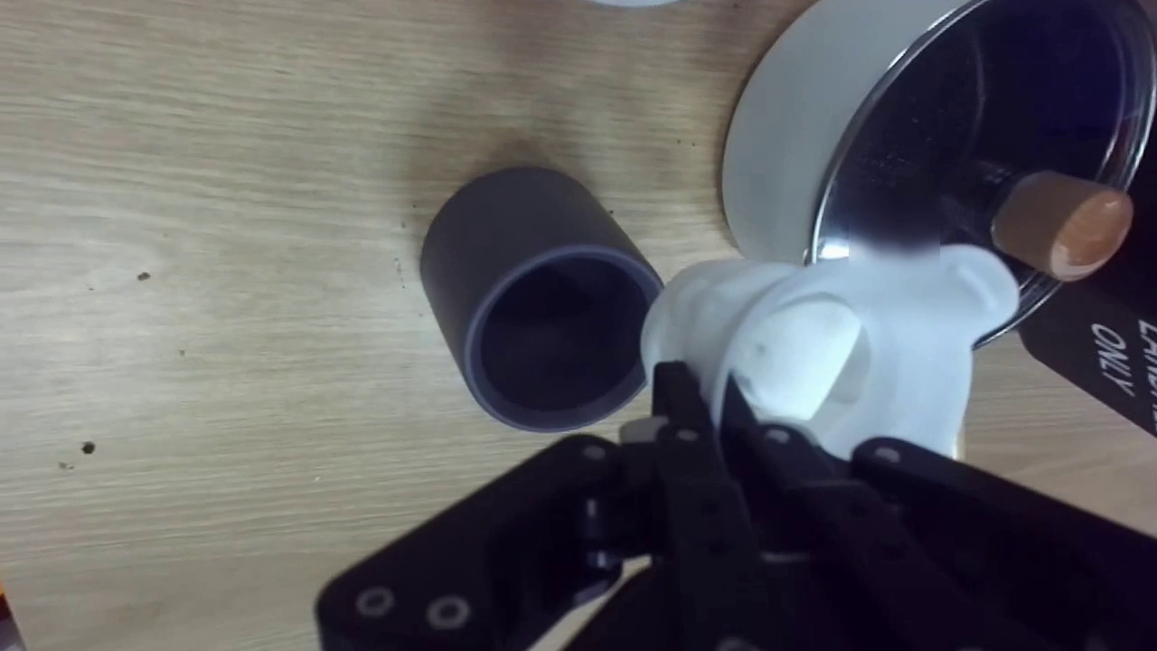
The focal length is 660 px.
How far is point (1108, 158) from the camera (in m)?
0.273
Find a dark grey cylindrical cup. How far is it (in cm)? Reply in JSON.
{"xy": [500, 283], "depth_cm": 22.8}
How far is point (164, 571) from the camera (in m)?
0.347
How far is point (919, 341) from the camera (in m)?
0.173
